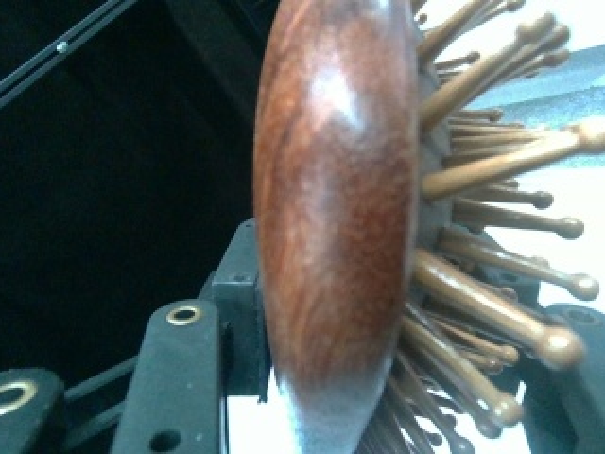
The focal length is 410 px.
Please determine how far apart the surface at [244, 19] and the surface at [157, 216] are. 715 millimeters.
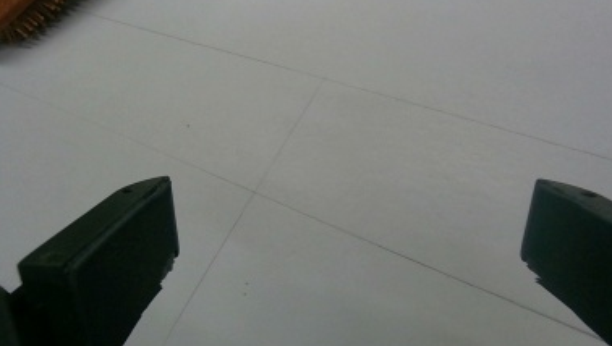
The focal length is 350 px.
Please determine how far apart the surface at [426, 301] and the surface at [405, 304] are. 10 millimeters.
